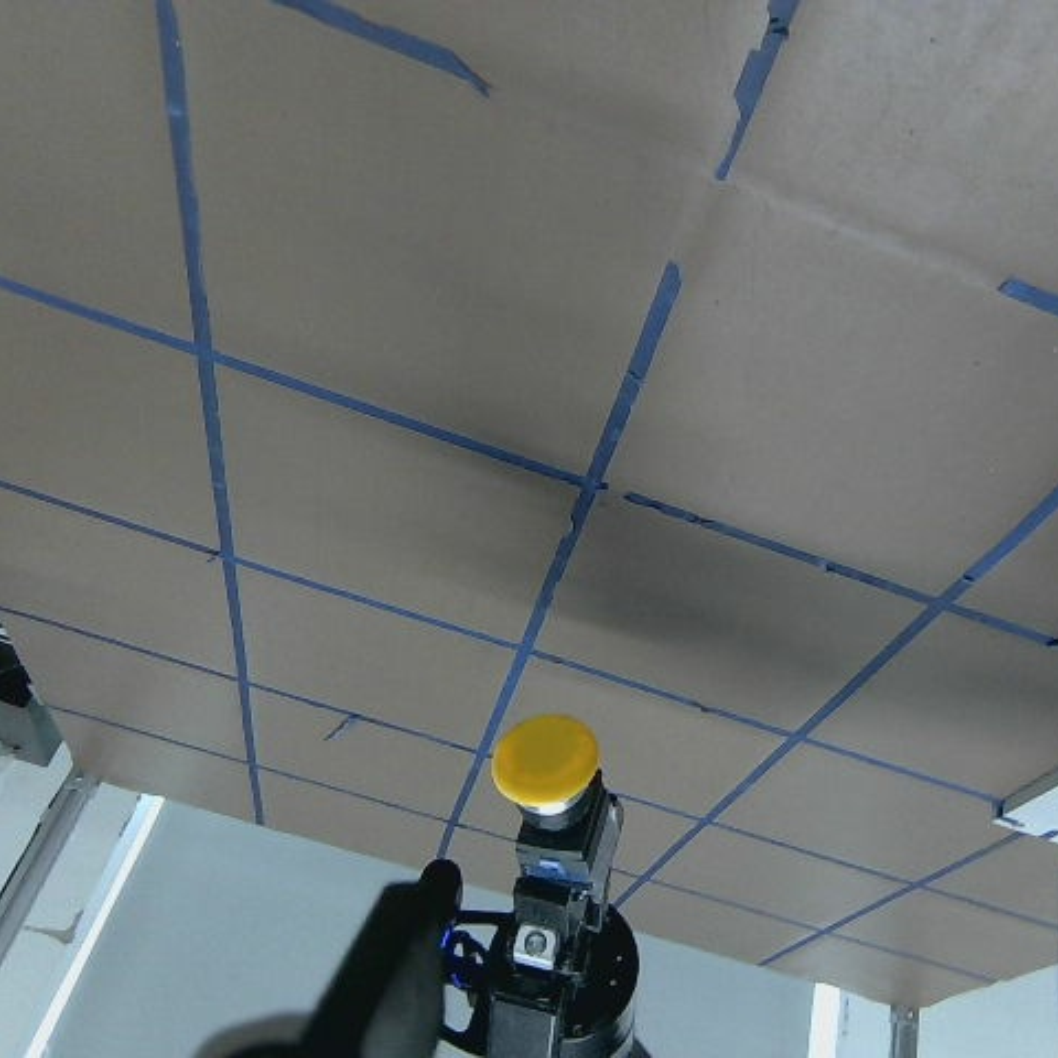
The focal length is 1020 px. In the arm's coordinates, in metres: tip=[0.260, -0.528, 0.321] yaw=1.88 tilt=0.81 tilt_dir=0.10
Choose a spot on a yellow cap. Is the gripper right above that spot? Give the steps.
Yellow cap: pixel (545, 759)
Going straight down, the gripper lands: above the image
Gap right in the image: about -0.126 m
Gap up in the image: about -0.351 m
Image right, in the arm's axes = (cos(yaw), sin(yaw)) = (cos(1.88), sin(1.88)) = (-0.304, 0.953)
Image up, in the arm's axes = (-sin(yaw), cos(yaw)) = (-0.953, -0.304)
Move = gap right * image right + gap up * image up = -0.126 * (-0.304, 0.953) + (-0.351) * (-0.953, -0.304) = (0.373, -0.013) m
New position = tip + move = (0.260, -0.528) + (0.373, -0.013) = (0.633, -0.541) m
Distance to move = sqrt(0.373^2 + (-0.013)^2) = 0.373 m
Lined up (within 0.02 m)? 0.373 >= 0.02, so no
